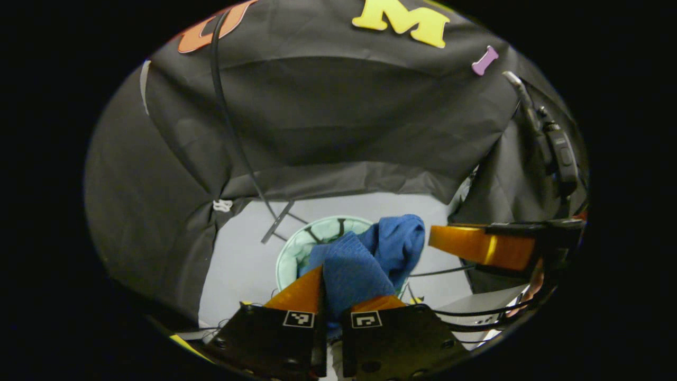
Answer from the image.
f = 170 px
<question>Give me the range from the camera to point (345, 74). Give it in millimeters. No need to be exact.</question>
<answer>407</answer>
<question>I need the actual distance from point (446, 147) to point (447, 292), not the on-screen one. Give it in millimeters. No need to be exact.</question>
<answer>1006</answer>
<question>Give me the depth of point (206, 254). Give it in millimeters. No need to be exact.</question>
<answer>697</answer>
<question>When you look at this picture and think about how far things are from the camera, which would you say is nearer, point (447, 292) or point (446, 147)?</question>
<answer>point (446, 147)</answer>
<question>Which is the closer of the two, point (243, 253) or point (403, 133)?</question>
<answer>point (403, 133)</answer>
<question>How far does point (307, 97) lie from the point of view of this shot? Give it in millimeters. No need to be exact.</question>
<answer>471</answer>
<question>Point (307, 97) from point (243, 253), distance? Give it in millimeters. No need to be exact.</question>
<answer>868</answer>
